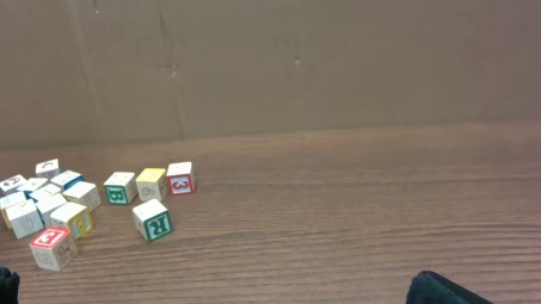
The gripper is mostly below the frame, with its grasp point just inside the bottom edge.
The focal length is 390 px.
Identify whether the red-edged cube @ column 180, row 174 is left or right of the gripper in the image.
left
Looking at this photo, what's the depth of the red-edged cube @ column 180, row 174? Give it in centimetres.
48.1
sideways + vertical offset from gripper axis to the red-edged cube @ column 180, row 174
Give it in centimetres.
5.5 left / 15.9 down
